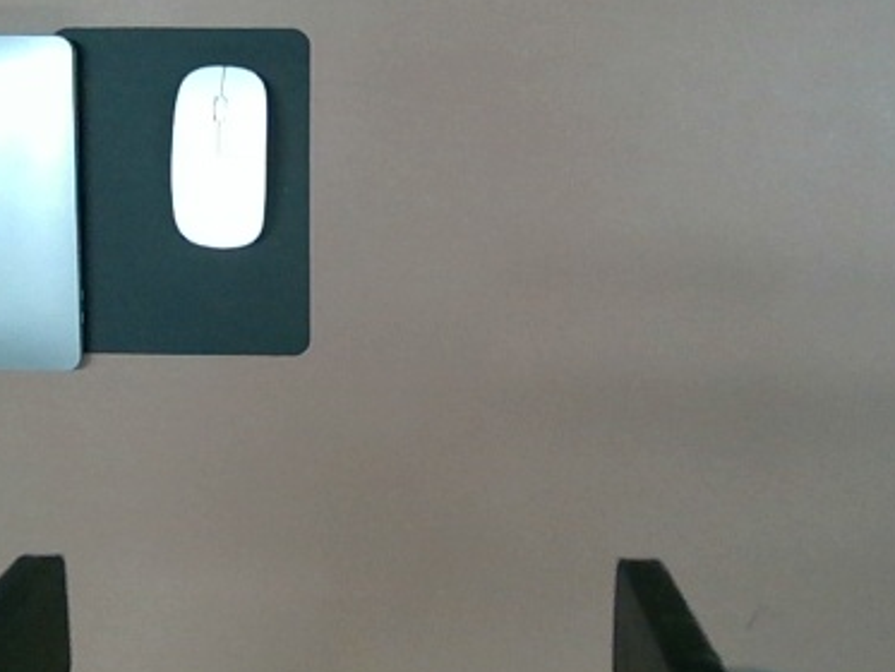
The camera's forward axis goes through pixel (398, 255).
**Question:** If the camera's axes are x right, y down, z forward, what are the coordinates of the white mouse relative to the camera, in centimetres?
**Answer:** -11.1, -6.1, 57.6

